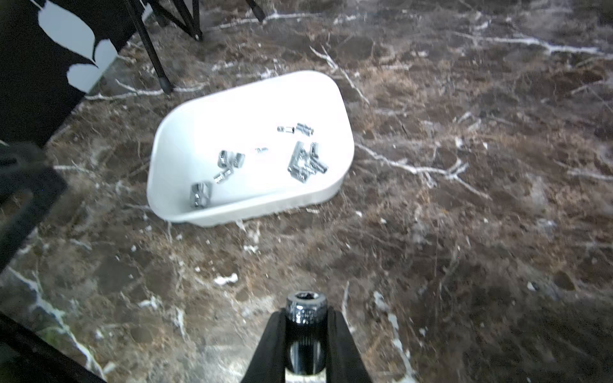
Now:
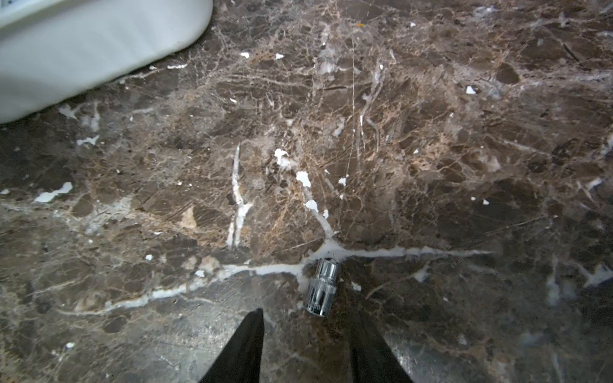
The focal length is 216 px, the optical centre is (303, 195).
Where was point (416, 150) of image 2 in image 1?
[482, 324]
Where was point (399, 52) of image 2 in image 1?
[473, 240]
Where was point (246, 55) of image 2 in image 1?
[360, 214]
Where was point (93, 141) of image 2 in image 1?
[254, 249]
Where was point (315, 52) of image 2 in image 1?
[409, 224]
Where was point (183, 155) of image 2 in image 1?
[310, 276]
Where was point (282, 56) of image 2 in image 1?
[385, 221]
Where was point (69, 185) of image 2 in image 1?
[235, 276]
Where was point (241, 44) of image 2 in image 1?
[357, 205]
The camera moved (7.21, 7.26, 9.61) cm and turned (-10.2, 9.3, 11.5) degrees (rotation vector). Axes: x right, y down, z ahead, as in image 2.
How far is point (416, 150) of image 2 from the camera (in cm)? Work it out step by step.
Match in image 1: (482, 324)
Lens distortion: small, but non-square pixels can throw off triangulation
Estimated depth ≈ 15.5 cm
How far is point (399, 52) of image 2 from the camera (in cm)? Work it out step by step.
Match in image 1: (473, 240)
Lens distortion: small, but non-square pixels can throw off triangulation
Estimated depth ≈ 17.1 cm
